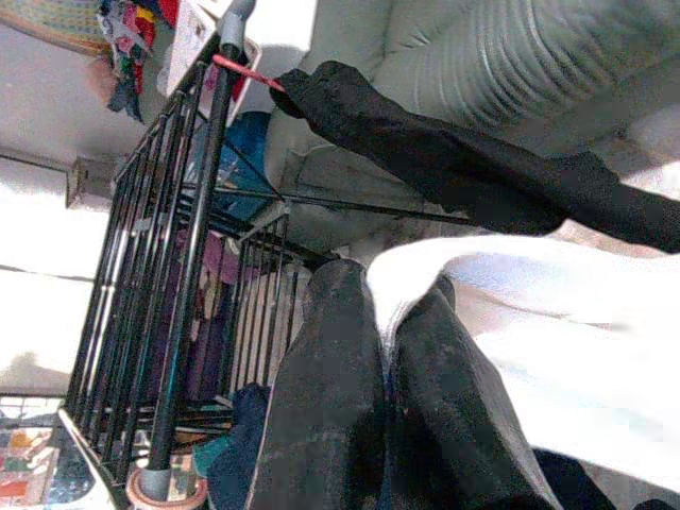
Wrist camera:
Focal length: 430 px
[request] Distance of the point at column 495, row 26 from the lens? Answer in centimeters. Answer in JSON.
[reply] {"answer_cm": 68.9}
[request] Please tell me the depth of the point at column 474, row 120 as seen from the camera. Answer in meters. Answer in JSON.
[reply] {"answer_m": 0.781}
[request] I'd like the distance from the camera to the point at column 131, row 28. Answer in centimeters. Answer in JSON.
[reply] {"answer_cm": 146.8}
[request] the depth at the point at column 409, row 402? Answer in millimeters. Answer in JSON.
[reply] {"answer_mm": 60}
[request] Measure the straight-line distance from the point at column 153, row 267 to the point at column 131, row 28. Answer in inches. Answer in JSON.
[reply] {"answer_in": 51.3}
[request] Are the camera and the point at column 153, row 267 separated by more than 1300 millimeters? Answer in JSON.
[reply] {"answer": false}
